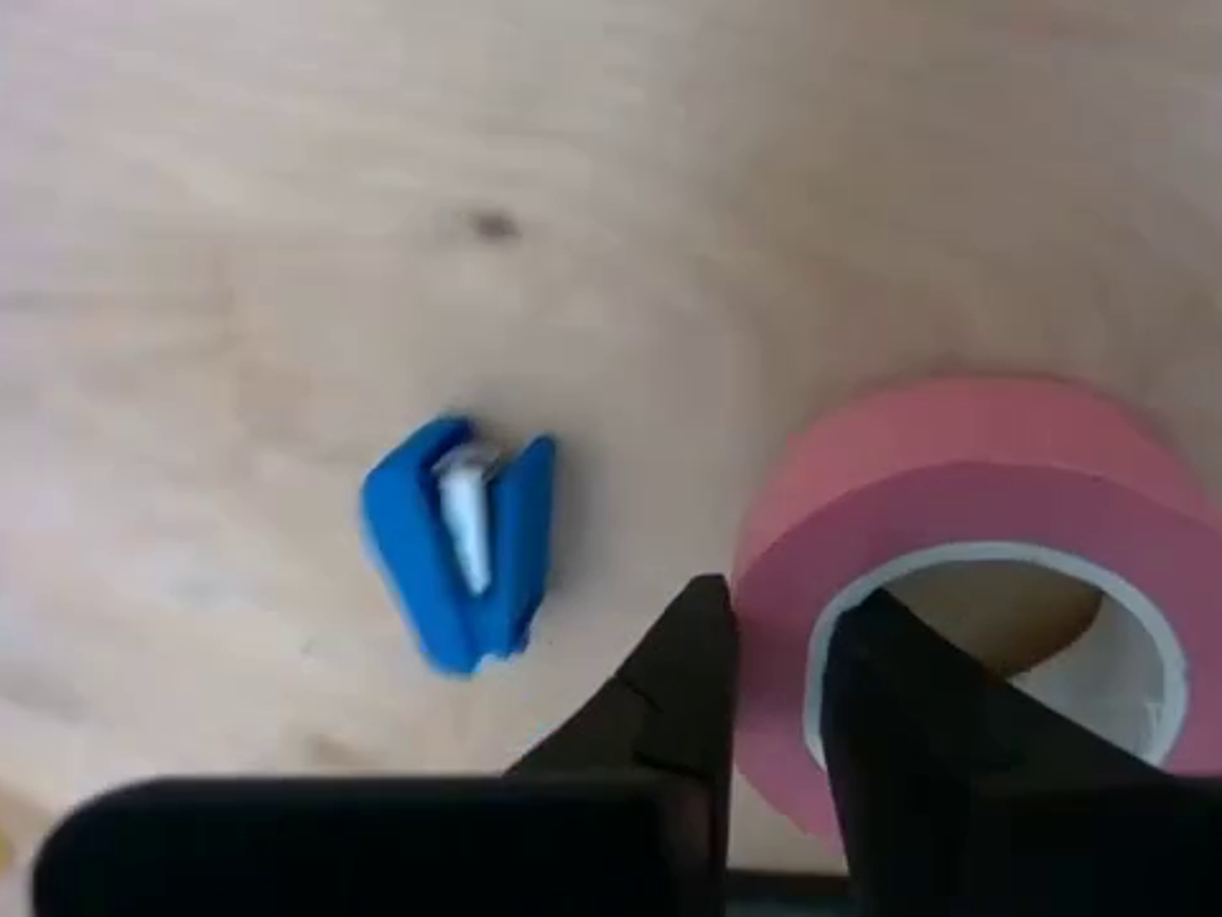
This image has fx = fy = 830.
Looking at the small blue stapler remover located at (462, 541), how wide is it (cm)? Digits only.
2.7

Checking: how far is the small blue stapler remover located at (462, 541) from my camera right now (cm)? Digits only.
12.1

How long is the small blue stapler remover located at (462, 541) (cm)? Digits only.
3.9

